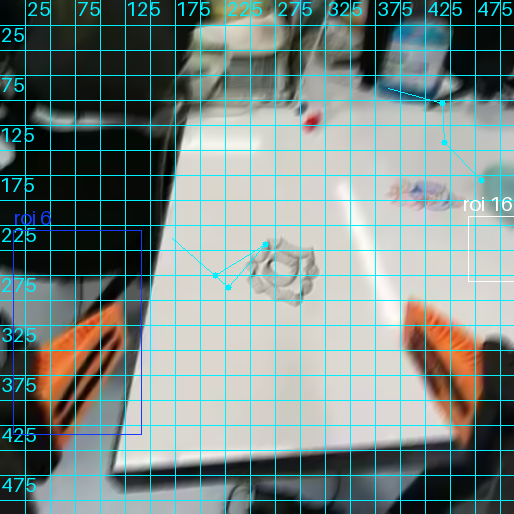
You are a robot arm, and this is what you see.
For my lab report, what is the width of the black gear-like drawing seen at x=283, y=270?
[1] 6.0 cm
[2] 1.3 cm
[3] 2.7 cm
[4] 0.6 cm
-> 1
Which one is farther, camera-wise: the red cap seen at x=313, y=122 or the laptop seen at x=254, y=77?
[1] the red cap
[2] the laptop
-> 2
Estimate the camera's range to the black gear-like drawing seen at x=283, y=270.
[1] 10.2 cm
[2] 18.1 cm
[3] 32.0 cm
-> 3
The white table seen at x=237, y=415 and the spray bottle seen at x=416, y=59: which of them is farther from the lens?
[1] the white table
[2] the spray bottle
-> 2
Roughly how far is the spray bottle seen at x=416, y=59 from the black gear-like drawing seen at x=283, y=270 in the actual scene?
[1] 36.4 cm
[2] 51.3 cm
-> 2
